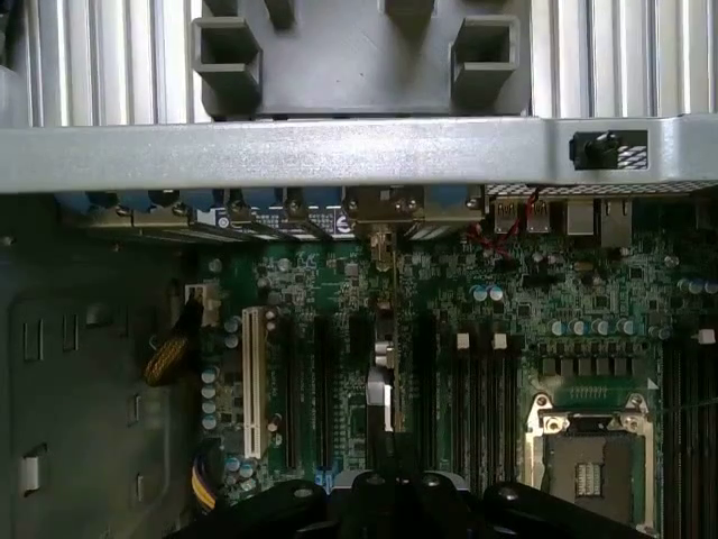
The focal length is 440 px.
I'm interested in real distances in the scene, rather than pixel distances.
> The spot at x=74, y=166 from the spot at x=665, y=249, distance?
0.294 m
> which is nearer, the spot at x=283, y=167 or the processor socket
the spot at x=283, y=167
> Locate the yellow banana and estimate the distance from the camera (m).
not in view
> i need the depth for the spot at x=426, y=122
0.110 m
